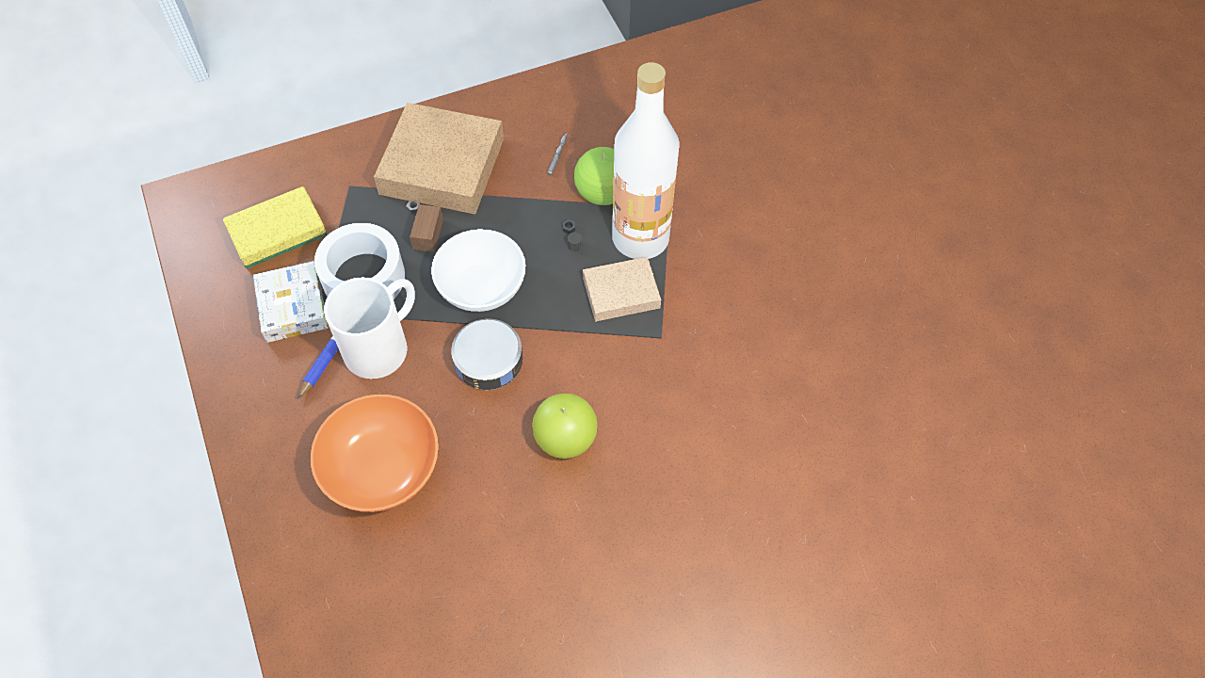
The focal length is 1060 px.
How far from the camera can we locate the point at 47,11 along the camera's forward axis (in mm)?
2690

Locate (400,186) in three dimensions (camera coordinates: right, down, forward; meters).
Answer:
(-0.268, -0.202, 1.402)

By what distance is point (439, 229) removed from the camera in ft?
4.568

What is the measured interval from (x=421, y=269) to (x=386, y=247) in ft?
0.199

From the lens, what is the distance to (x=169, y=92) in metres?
2.556

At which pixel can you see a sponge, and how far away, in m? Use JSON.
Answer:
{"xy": [275, 227], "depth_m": 1.374}

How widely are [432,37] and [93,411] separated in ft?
3.953

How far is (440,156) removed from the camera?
55.66 inches

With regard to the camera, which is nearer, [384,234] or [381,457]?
[381,457]

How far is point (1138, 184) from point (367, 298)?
3.442 feet

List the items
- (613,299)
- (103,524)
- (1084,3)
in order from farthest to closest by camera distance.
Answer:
(103,524) > (1084,3) > (613,299)

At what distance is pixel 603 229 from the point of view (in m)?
1.404

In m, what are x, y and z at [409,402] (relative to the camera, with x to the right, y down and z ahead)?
(-0.224, 0.074, 1.229)

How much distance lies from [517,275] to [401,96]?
136.6 cm

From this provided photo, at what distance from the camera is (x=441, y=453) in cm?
124.4

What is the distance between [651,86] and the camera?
113.5 centimetres

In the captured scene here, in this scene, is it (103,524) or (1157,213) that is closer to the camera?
(1157,213)

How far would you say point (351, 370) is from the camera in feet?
4.241
